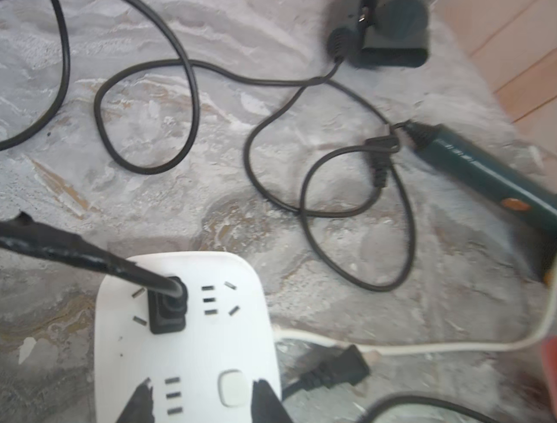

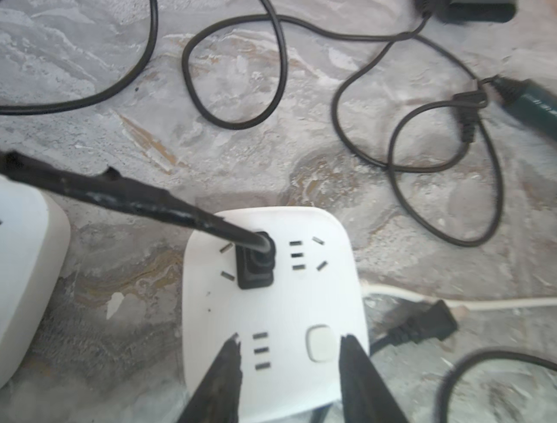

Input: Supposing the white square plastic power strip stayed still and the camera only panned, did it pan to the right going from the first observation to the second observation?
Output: No.
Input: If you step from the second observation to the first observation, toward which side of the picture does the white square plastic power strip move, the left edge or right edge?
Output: Left edge.
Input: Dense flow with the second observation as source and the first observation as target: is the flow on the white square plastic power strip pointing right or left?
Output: Left.
